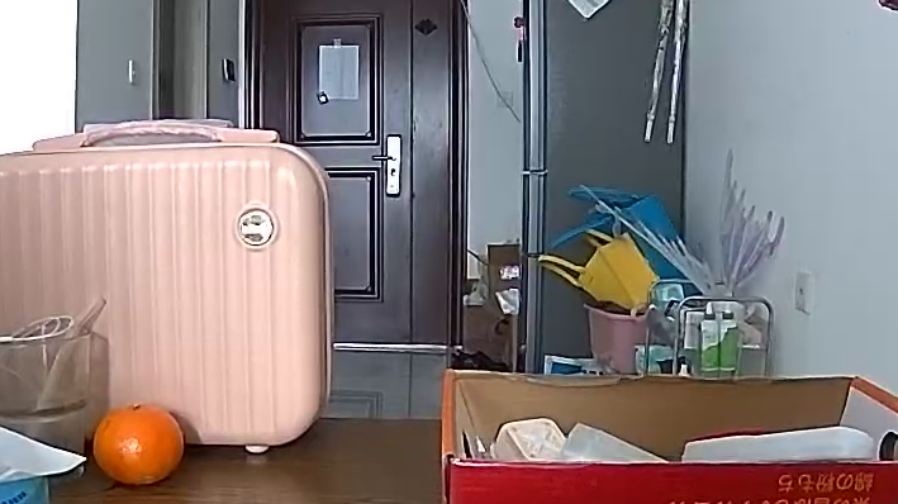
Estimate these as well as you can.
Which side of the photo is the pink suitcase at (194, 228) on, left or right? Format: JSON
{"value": "left"}
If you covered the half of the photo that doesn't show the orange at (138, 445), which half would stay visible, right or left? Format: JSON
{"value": "left"}
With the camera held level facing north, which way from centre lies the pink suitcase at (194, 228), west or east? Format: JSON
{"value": "west"}
